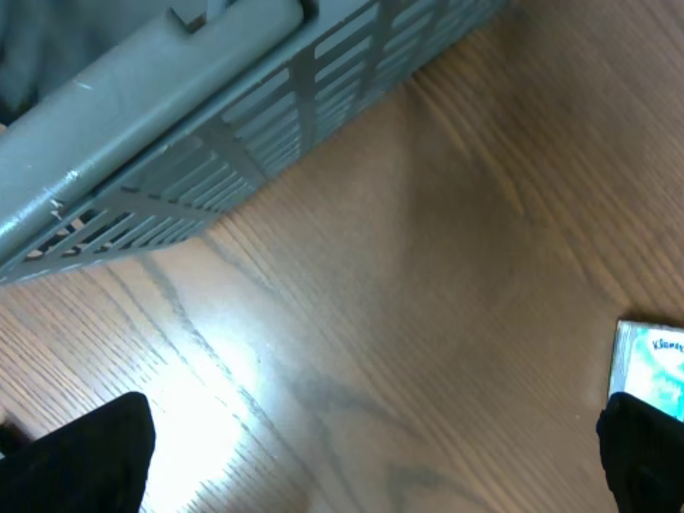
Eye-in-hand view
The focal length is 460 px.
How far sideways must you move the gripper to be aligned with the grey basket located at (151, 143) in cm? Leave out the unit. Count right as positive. -5.9
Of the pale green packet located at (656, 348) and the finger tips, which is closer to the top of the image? the pale green packet located at (656, 348)
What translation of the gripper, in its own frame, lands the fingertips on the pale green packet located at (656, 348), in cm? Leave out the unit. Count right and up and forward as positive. (21.3, -14.0, 20.9)
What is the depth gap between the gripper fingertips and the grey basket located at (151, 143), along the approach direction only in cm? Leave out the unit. 5.5
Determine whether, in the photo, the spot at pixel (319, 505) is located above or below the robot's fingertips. below
